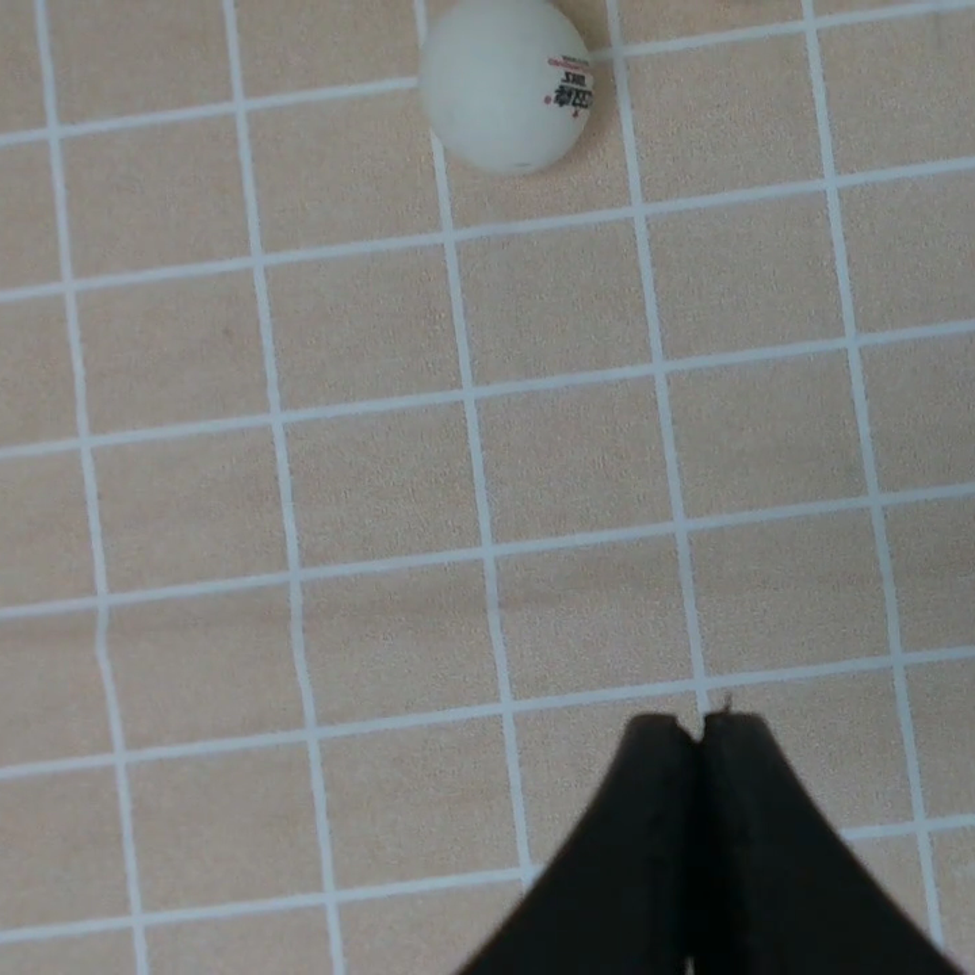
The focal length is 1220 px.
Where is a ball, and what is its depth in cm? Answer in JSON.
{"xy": [505, 72], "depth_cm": 26.9}
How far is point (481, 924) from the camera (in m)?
0.294
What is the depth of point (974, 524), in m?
0.295
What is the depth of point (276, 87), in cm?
30.8
